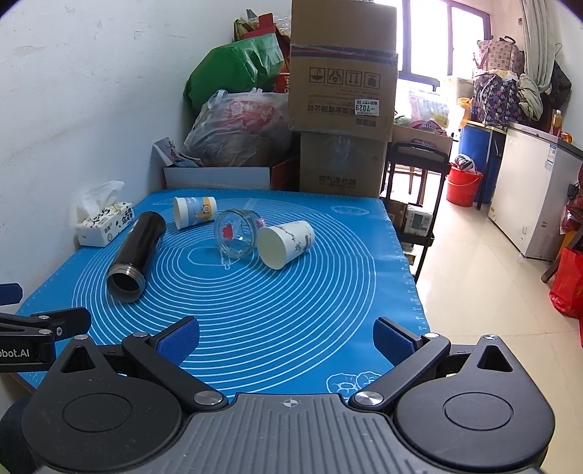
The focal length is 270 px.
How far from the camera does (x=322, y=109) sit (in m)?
0.59

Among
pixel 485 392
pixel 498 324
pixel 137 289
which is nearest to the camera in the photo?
pixel 485 392

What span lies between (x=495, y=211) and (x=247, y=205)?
6.798ft

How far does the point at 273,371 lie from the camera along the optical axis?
27.9 cm

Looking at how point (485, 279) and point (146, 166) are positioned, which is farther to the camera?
point (485, 279)

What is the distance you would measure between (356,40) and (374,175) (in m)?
0.39

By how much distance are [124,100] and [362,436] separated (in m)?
0.83

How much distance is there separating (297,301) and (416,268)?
777mm

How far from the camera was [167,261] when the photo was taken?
1.492ft

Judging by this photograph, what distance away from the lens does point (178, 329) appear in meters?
0.11

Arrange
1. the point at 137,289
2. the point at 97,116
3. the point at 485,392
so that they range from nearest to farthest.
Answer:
the point at 485,392 < the point at 137,289 < the point at 97,116

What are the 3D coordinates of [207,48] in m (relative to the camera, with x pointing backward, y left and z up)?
(-0.890, 0.363, 0.902)

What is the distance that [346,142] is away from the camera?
69.9 cm

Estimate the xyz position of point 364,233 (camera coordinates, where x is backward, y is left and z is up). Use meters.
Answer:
(-0.545, -0.150, 0.046)

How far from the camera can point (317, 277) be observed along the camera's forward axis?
423 millimetres

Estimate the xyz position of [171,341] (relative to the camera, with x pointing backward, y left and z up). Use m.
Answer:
(-0.102, 0.050, -0.035)

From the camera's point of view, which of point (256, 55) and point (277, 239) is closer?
point (277, 239)

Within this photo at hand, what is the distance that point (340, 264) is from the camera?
0.45 meters

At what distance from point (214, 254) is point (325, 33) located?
22.24 inches

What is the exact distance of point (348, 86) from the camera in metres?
0.55

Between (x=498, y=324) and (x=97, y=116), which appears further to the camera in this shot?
(x=498, y=324)

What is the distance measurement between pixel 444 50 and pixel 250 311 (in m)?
3.48

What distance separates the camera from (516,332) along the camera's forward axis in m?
0.85
